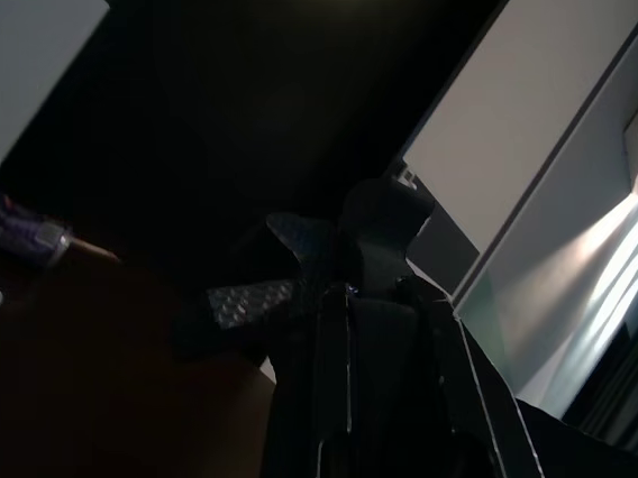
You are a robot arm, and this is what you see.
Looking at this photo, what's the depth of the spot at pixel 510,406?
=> about 2.7 in
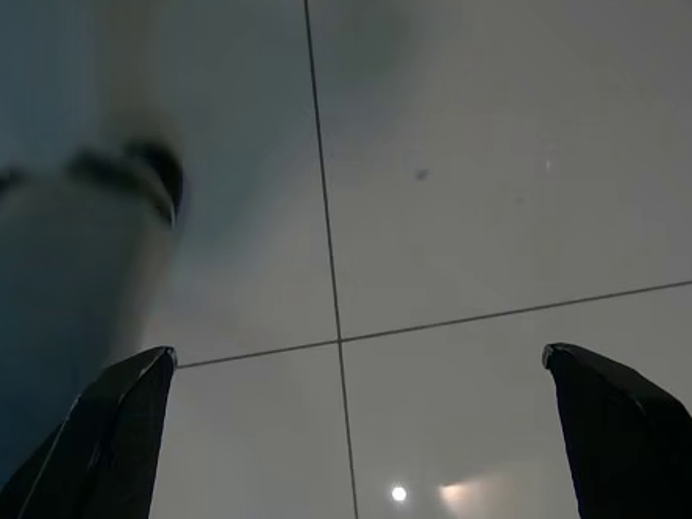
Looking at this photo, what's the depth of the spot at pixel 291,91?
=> about 27.3 in
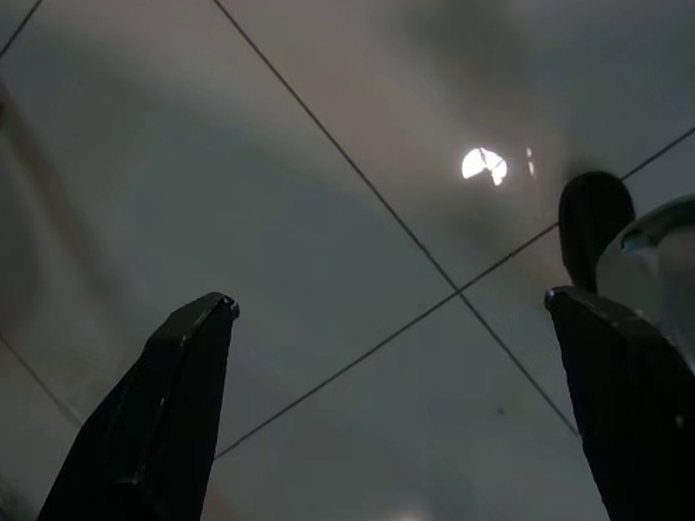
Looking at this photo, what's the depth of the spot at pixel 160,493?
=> about 2.8 in
